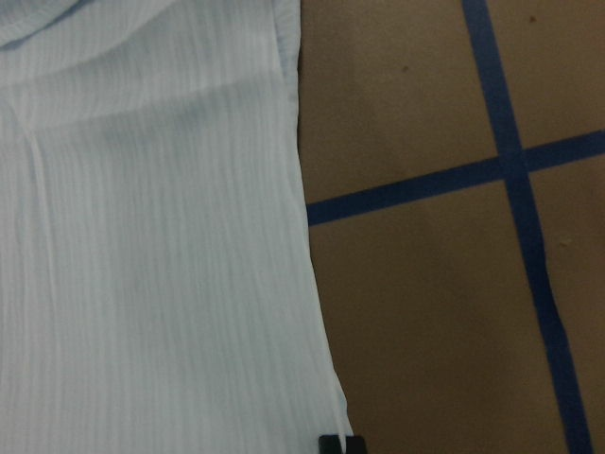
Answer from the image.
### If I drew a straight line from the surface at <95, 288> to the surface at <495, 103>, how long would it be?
0.200 metres

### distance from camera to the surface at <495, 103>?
0.186 metres

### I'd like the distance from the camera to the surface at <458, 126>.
0.188 metres

